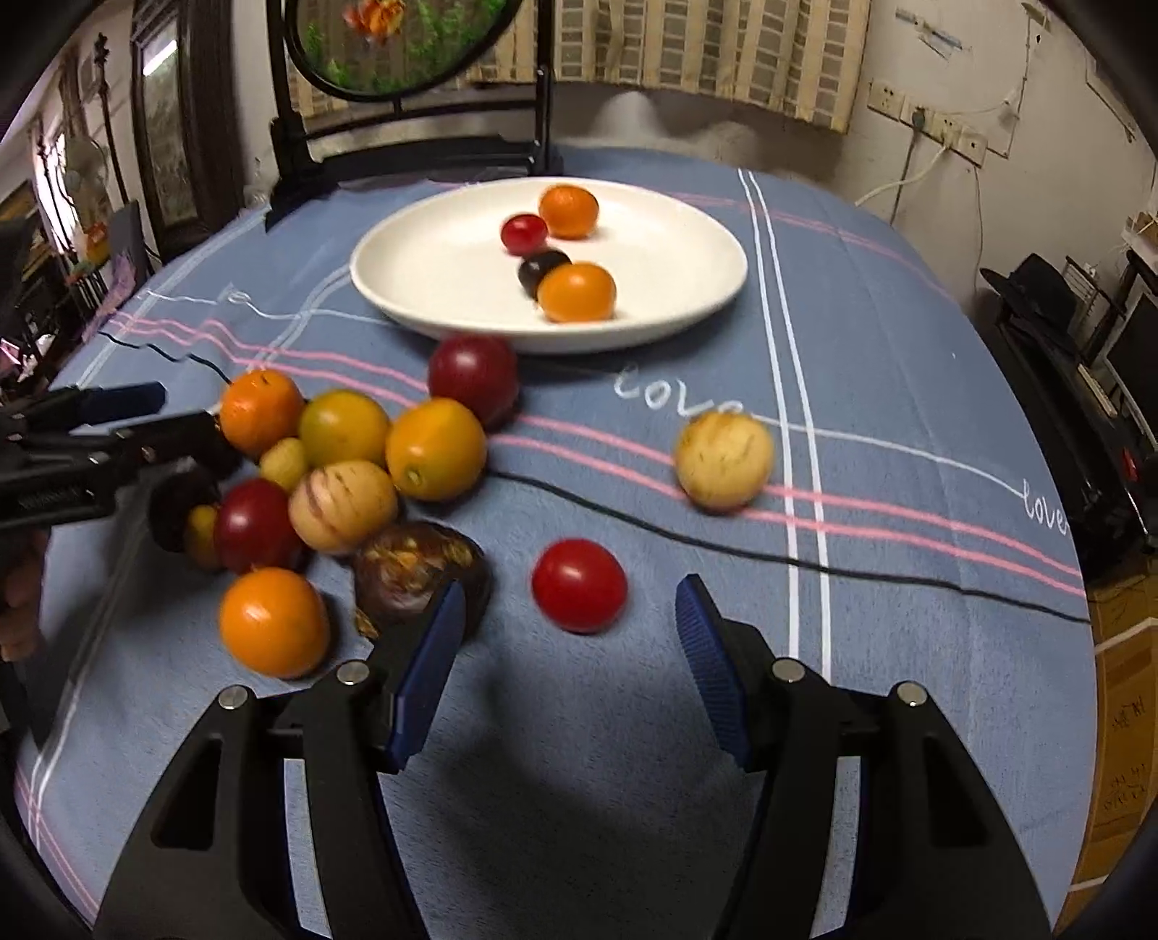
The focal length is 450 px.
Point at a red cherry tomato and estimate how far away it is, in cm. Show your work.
Pixel: (579, 585)
Edges: (539, 559), (620, 613)
Apparent span = √((620 - 539)² + (613 - 559)²) = 97 px
Real span ≈ 3.0 cm
Depth = focal length × real span / apparent span = 450 × 3.0 / 97 = 13.9 cm
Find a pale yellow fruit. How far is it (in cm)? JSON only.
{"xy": [724, 459], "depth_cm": 15.0}
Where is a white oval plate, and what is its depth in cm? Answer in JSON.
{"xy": [434, 282], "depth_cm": 26.3}
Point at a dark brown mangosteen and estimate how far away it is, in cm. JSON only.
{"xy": [416, 567], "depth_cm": 12.8}
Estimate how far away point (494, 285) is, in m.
0.259
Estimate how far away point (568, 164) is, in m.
0.437
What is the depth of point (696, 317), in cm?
19.6
